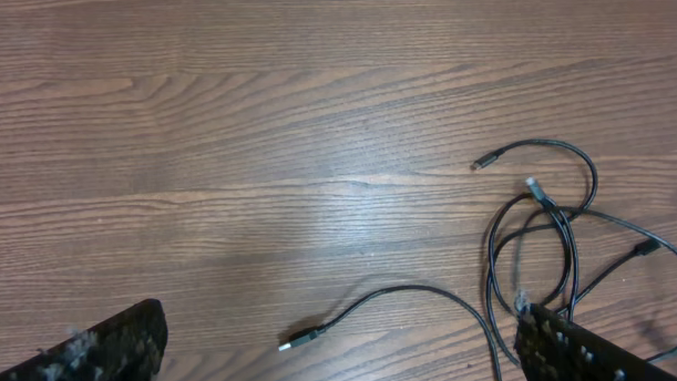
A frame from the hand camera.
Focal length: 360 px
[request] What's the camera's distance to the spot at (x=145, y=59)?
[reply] 15.0 inches
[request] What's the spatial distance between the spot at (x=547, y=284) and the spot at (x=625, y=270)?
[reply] 3.8 inches
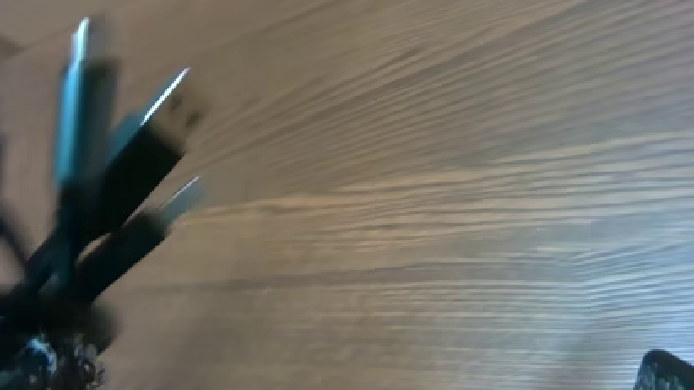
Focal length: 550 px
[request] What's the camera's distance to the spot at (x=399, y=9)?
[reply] 19.7 inches
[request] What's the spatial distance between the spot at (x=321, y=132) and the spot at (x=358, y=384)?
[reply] 8.7 inches
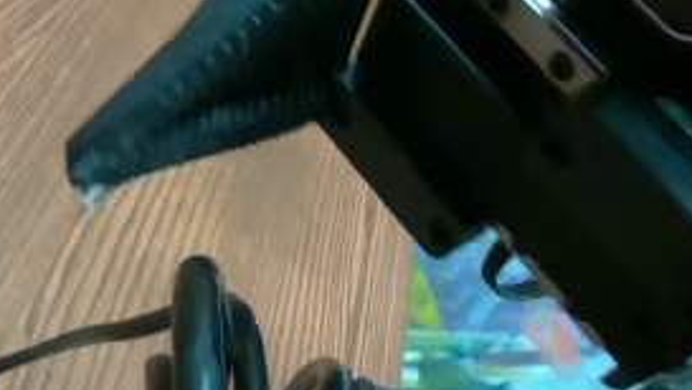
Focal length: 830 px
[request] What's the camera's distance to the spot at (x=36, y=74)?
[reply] 23.7 inches
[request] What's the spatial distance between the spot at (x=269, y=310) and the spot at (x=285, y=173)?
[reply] 5.9 inches
